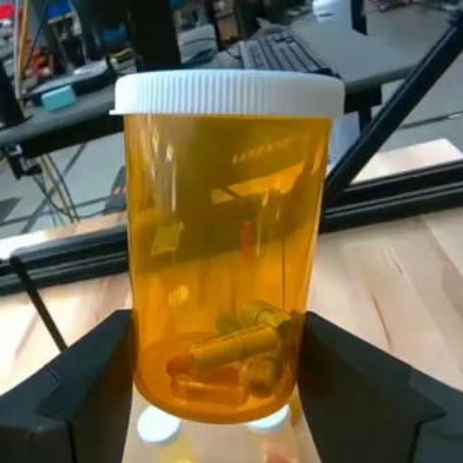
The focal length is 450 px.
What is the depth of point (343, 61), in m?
0.823
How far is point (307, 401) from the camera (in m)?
0.095
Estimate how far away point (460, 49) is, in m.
0.416
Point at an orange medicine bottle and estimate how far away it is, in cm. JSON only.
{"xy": [228, 249], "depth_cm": 8.2}
